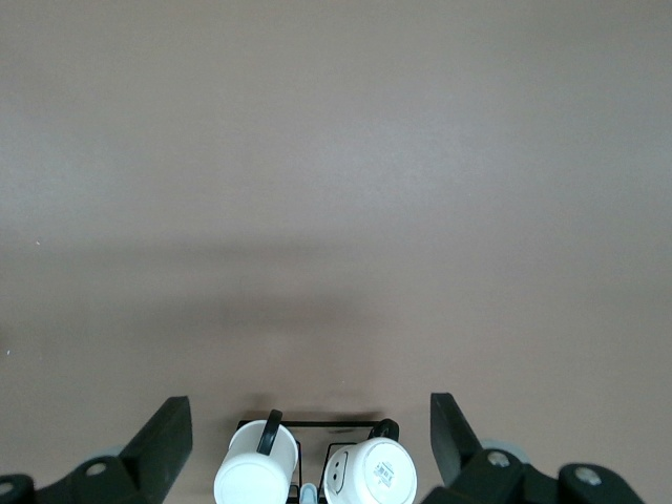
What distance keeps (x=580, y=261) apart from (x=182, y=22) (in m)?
0.65

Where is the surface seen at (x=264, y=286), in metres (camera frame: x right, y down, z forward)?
(-0.108, 0.047, 0.590)

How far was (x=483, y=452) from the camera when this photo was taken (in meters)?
0.11

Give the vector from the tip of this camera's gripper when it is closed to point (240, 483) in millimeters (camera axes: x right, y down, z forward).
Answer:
(-100, 201, 293)

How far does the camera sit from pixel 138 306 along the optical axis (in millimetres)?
593

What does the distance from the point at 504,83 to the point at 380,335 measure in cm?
39.4

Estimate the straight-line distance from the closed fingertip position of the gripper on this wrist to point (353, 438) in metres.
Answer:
0.51

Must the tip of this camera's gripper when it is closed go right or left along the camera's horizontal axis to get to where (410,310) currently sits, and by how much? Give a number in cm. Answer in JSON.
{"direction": "right", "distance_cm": 11.6}

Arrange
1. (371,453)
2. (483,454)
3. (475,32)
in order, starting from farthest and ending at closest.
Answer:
(475,32)
(371,453)
(483,454)

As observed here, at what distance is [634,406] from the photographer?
24.47 inches

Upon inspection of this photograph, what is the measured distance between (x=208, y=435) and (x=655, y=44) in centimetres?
84.9

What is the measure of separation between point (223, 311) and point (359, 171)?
0.28 m

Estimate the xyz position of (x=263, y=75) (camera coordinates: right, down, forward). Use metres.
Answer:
(-0.103, -0.242, 0.549)

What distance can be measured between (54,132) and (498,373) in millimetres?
727

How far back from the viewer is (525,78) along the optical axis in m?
0.55

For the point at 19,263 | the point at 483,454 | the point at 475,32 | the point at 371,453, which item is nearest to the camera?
the point at 483,454

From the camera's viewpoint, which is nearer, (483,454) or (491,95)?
(483,454)

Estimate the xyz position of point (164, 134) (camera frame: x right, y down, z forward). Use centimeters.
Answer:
(-24.1, -16.4, 55.9)

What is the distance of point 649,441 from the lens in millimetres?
630

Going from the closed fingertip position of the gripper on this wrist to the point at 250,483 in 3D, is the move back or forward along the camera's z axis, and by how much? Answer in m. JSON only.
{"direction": "forward", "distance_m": 0.294}

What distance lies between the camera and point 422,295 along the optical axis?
59.5cm

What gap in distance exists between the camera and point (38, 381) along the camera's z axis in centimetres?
60.6

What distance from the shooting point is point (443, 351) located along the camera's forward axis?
1.991 feet

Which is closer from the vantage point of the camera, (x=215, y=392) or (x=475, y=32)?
(x=475, y=32)

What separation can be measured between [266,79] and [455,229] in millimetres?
335

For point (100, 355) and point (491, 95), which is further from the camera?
point (100, 355)

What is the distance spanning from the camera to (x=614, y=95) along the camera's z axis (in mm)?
556
